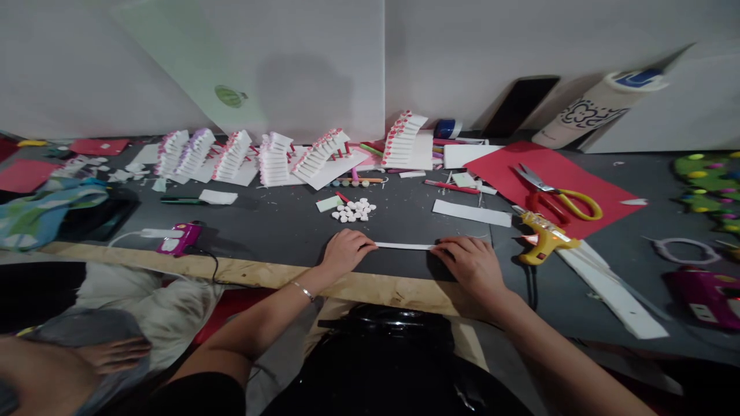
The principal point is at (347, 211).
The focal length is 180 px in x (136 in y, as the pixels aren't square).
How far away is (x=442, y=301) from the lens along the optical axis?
33.5 centimetres

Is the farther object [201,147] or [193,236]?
[201,147]

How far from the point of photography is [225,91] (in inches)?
17.28

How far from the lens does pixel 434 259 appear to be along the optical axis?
0.37 m

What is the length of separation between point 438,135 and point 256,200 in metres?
0.56

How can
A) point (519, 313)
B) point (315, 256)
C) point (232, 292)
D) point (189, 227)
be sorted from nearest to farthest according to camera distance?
point (519, 313) < point (315, 256) < point (189, 227) < point (232, 292)

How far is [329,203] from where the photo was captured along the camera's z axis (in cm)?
45.7

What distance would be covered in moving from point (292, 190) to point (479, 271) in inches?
18.55

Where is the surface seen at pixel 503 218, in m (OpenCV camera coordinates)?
(0.339, 0.020, 0.394)

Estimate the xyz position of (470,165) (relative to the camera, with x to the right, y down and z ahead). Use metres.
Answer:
(0.310, -0.151, 0.457)

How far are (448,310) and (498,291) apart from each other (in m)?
0.11

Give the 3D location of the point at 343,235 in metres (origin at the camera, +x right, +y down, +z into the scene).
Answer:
(-0.008, 0.067, 0.376)

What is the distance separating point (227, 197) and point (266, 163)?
0.521 ft

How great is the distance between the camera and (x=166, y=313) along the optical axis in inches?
21.06

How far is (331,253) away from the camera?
1.167ft

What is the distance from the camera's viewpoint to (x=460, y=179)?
442mm

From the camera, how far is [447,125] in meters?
0.48

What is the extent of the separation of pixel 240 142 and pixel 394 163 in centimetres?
43.5

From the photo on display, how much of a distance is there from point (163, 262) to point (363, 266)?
0.50 meters

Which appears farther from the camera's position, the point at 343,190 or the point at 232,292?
the point at 232,292

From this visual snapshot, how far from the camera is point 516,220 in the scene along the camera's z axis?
0.39 metres

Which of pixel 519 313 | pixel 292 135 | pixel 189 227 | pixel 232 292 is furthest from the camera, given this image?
pixel 232 292

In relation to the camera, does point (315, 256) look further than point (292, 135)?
No
